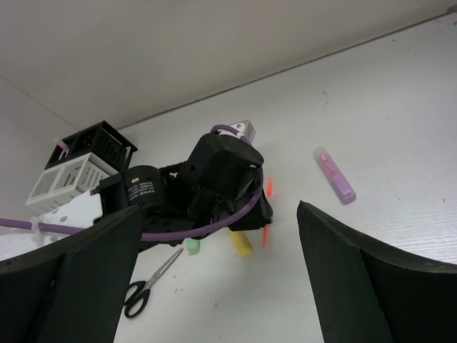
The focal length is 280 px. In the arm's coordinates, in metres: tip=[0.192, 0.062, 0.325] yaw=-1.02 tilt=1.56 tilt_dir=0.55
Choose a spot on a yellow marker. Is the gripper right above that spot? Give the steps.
Yellow marker: at (241, 244)
Going straight down, the gripper lands at: (340, 322)
Offset right in the image ≈ -0.127 m
Offset up in the image ≈ 0.131 m
Image right, in the arm's axes = (cos(yaw), sin(yaw)) = (cos(-1.02), sin(-1.02)) = (0.523, -0.852)
Image up, in the arm's axes = (-sin(yaw), cos(yaw)) = (0.852, 0.523)
Move = offset right × image right + offset up × image up = -0.127 × (0.523, -0.852) + 0.131 × (0.852, 0.523) = (0.045, 0.177) m
Target = tip + move = (0.192, 0.062) + (0.045, 0.177) = (0.237, 0.239) m
Distance to move = √(0.045² + 0.177²) = 0.183 m
Lined up (within 0.02 m)? 0.183 ≥ 0.02, so no
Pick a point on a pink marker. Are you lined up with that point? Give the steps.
Pink marker: at (345, 192)
Going straight down, the gripper lands at: (340, 322)
Offset right in the image ≈ 0.054 m
Offset up in the image ≈ 0.174 m
Image right, in the arm's axes = (cos(yaw), sin(yaw)) = (cos(-1.02), sin(-1.02)) = (0.523, -0.852)
Image up, in the arm's axes = (-sin(yaw), cos(yaw)) = (0.852, 0.523)
Move = offset right × image right + offset up × image up = 0.054 × (0.523, -0.852) + 0.174 × (0.852, 0.523) = (0.176, 0.045) m
Target = tip + move = (0.192, 0.062) + (0.176, 0.045) = (0.368, 0.107) m
Distance to move = √(0.176² + 0.045²) = 0.182 m
Lined up (within 0.02 m)? 0.182 ≥ 0.02, so no
